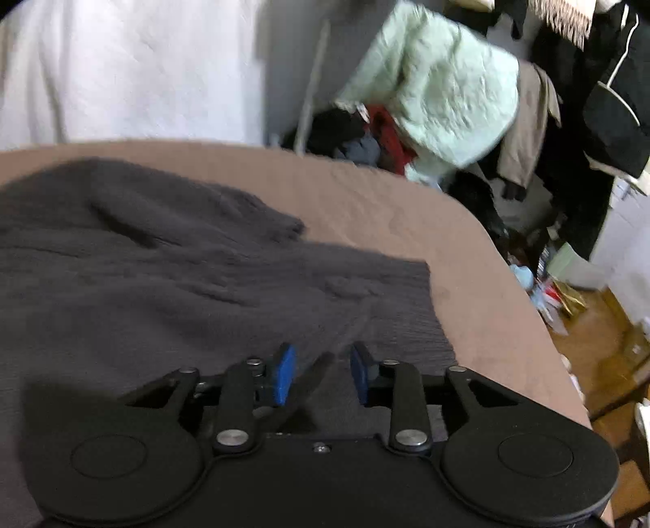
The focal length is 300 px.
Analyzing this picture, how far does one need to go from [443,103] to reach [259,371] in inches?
33.14

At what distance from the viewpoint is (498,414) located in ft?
0.200

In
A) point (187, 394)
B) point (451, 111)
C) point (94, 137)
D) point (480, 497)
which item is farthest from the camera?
point (451, 111)

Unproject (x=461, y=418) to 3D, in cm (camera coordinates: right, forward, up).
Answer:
(3.7, 6.9, -3.5)

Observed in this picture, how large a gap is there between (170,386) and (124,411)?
0.070 feet

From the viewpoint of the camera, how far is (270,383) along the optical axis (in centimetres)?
9.5

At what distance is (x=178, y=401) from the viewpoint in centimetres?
7.1

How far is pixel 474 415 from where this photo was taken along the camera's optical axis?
6.3 centimetres

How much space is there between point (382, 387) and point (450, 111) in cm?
83.5

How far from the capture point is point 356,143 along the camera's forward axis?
726mm

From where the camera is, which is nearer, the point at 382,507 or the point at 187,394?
the point at 382,507

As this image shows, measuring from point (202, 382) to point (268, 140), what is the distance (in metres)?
0.822

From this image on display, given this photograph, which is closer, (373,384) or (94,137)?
(373,384)

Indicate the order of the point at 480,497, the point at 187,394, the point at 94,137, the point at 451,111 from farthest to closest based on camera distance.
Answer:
1. the point at 451,111
2. the point at 94,137
3. the point at 187,394
4. the point at 480,497

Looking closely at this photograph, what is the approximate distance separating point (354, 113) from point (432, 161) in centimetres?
26.4

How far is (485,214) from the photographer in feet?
3.299

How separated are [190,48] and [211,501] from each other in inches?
28.26

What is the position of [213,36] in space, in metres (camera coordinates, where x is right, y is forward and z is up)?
(-0.221, 0.454, 0.522)

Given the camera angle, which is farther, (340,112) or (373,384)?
(340,112)

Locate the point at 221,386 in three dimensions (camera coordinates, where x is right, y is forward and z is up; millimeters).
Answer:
(-30, 87, -31)

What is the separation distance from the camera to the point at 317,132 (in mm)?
754

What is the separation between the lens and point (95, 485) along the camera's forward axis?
0.036m

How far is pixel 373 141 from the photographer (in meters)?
0.731
